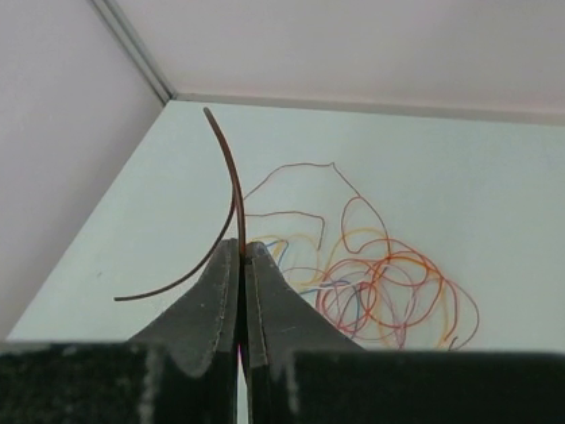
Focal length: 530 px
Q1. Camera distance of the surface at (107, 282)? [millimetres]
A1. 804

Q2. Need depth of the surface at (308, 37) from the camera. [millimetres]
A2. 768

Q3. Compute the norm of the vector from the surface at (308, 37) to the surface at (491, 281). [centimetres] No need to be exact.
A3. 42

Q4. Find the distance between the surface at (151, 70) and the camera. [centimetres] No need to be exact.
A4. 100

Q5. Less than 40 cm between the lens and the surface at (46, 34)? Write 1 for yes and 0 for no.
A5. 0

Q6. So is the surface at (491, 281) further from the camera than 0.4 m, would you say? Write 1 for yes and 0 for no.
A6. 1

